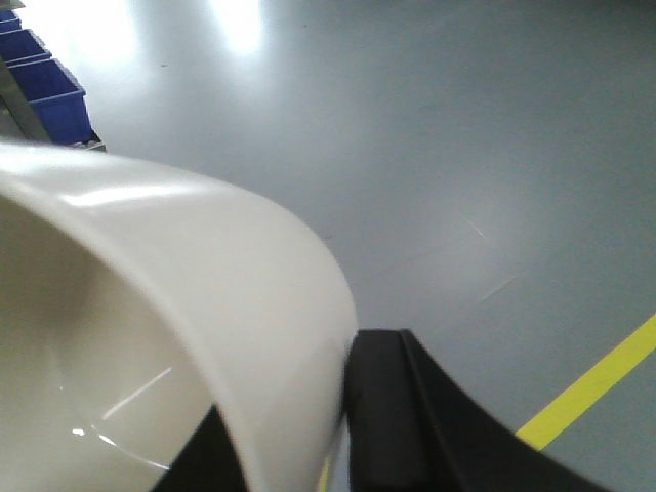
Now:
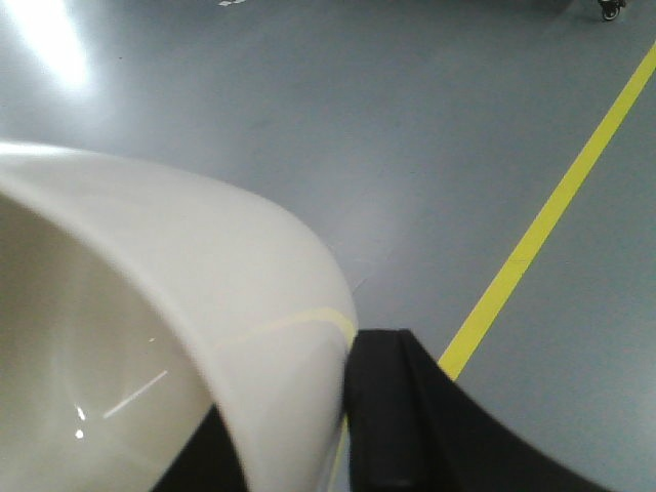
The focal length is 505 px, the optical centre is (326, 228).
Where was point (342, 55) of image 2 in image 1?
[528, 53]
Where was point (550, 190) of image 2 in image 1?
out of view
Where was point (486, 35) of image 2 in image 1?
out of view
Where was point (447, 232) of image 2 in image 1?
[628, 255]
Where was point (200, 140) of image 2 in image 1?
[374, 117]
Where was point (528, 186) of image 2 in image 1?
out of view
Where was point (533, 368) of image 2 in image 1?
out of view
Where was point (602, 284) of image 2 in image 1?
out of view
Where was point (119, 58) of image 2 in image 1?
[303, 26]
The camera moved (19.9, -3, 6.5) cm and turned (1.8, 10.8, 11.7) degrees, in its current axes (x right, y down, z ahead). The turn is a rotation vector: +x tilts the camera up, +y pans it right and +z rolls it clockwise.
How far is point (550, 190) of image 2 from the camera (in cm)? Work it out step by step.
Same point in image 1: out of view, so can't triangulate
Depth ~ 143.9 cm
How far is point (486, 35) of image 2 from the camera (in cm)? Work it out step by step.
Same point in image 1: out of view, so can't triangulate
Depth ~ 209.2 cm
